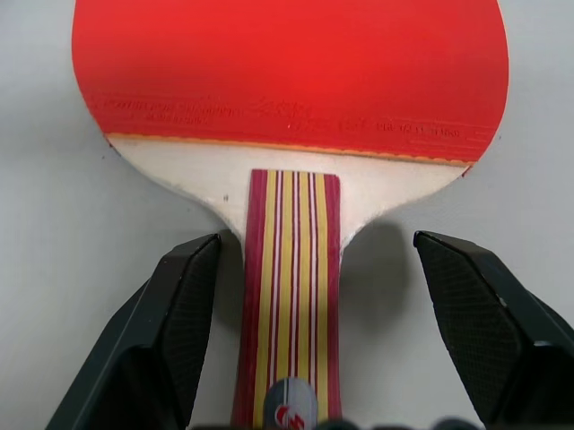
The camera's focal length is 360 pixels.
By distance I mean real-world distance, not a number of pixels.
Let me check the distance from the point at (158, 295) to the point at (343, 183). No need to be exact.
0.06 meters
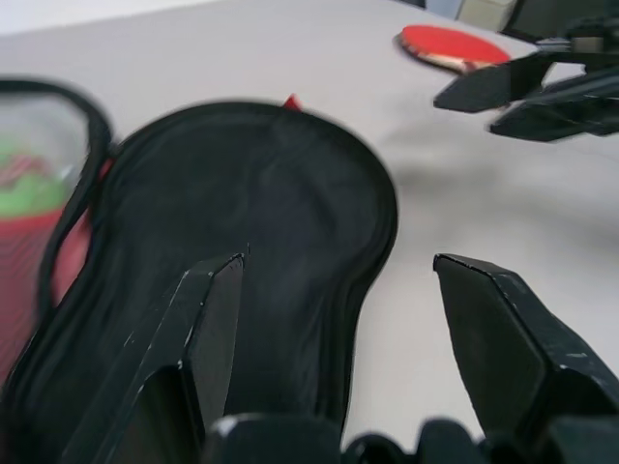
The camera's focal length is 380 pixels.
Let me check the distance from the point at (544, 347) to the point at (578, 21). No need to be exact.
0.23 meters
